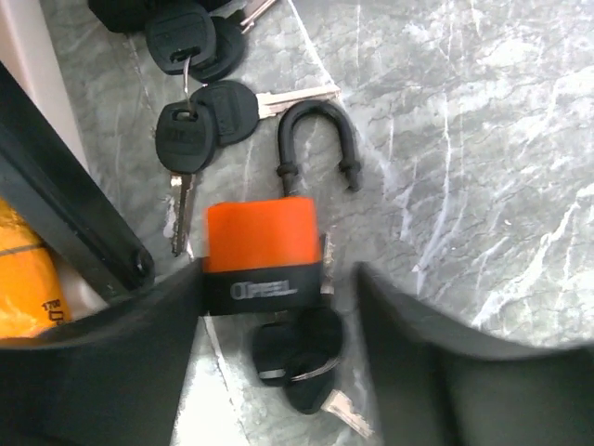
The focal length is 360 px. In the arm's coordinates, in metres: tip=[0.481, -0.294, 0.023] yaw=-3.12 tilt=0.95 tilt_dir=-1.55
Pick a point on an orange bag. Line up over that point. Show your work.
Orange bag: pixel (33, 307)
Where the gripper would land: (281, 268)
Gap right in the image ≈ -0.071 m
Gap up in the image ≈ -0.010 m
Image right, in the arm's axes = (cos(yaw), sin(yaw)) = (cos(-3.12), sin(-3.12)) = (-1.000, -0.022)
Image up, in the arm's axes = (-sin(yaw), cos(yaw)) = (0.022, -1.000)
Move = gap right × image right + gap up × image up = -0.071 × (-1.000, -0.022) + (-0.010) × (0.022, -1.000) = (0.071, 0.012) m
New position = tip + move = (0.481, -0.294) + (0.071, 0.012) = (0.552, -0.282) m
Length of the move = √(0.071² + 0.012²) = 0.072 m
Already lined up (within 0.02 m)? 0.072 ≥ 0.02, so no
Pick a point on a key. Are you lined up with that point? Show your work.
Key: pixel (238, 109)
Where the gripper would land: (281, 268)
Gap right in the image ≈ -0.019 m
Gap up in the image ≈ 0.066 m
Image right, in the arm's axes = (cos(yaw), sin(yaw)) = (cos(-3.12), sin(-3.12)) = (-1.000, -0.022)
Image up, in the arm's axes = (-sin(yaw), cos(yaw)) = (0.022, -1.000)
Move = gap right × image right + gap up × image up = -0.019 × (-1.000, -0.022) + 0.066 × (0.022, -1.000) = (0.020, -0.066) m
New position = tip + move = (0.481, -0.294) + (0.020, -0.066) = (0.501, -0.360) m
Length of the move = √(0.020² + (-0.066)²) = 0.069 m
Lined up (within 0.02 m)? 0.069 ≥ 0.02, so no
